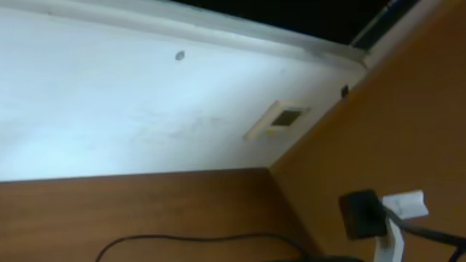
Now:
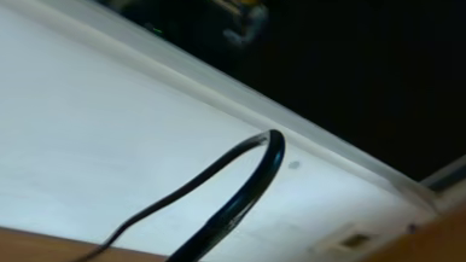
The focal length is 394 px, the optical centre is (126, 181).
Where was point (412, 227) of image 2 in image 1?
[344, 91]
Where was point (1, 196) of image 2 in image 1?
out of view
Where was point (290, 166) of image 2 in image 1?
[176, 58]
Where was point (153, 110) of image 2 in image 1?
out of view
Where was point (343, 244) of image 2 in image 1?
[275, 124]
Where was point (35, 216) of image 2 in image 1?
out of view
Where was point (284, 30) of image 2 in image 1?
out of view
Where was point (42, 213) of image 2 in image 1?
out of view
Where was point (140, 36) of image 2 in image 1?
out of view
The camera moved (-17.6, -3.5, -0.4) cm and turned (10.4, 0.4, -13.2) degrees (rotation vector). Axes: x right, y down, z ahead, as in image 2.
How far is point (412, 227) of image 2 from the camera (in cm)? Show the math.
Match in image 1: (344, 91)
Lens distortion: small
With the camera's turn undone = (344, 91) rotated by (-10.4, -0.4, 13.2) degrees = (344, 214)
Parallax in x = 344 - 412 = -68 px
Pixels from centre = 344 - 126 = 218 px
Depth = (focal length · move right - pixels from centre · move ahead) / parallax = (394 · (-17.6) - 218 · (-0.4)) / (-68) = (-6934.4 - (-87.2)) / (-68) = -6847.2 / (-68) = 100.7 cm
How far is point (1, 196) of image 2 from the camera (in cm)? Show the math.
Match in image 1: out of view, so can't triangulate
Estimated depth ≈ 60.0 cm
